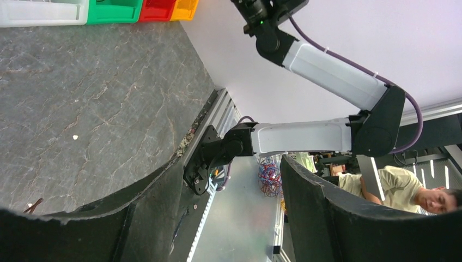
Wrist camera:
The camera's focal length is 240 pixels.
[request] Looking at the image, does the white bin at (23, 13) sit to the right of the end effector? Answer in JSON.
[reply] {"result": false}
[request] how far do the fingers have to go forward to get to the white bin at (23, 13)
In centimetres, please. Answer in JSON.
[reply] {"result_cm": 20.0}
